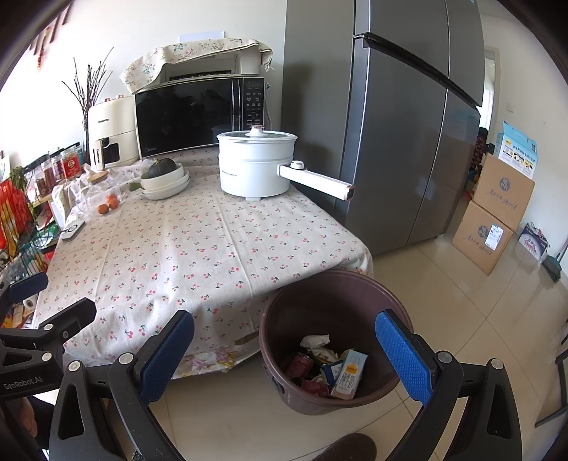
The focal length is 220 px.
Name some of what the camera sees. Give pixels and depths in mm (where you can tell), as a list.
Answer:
- squash [161,166]: 568 mm
- tiled floor [479,318]
- table [198,255]: 391 mm

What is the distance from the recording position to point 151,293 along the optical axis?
1.035 feet

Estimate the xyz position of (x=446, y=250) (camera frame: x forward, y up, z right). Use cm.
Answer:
(97.3, -0.4, 88.9)

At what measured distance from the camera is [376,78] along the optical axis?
1.326ft

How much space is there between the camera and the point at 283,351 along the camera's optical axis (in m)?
0.491

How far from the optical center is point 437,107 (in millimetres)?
514

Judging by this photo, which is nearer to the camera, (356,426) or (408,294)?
(356,426)

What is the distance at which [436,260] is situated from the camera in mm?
906

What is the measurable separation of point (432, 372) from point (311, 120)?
83.0cm

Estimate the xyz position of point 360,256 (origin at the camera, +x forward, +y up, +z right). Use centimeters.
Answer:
(43.2, -1.5, 15.4)

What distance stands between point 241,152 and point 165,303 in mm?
406

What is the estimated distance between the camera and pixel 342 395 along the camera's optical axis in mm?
366

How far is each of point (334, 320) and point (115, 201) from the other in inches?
29.51

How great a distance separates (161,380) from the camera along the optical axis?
0.221 feet

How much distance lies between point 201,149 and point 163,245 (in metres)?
0.451

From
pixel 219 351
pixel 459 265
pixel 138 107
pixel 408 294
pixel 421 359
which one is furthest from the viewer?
pixel 459 265

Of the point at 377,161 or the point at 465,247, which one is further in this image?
the point at 465,247

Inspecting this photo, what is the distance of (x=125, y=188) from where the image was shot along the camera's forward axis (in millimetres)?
617
